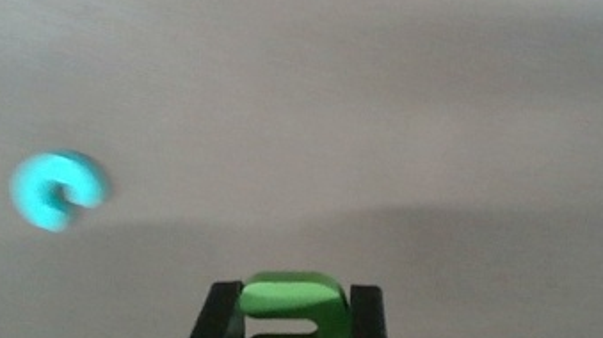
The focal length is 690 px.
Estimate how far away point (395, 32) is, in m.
0.231
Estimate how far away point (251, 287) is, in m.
0.148
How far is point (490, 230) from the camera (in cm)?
23.8
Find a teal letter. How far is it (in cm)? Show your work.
Position in the image: (56, 193)
Opposite edges: (18, 212), (92, 162)
Size in pixels = sqrt((92 - 18)^2 + (212 - 162)^2) = 89 px
True size ≈ 2.9 cm
Distance = focal length * true size / size in pixels = 690 * 2.9 / 89 = 22.5 cm
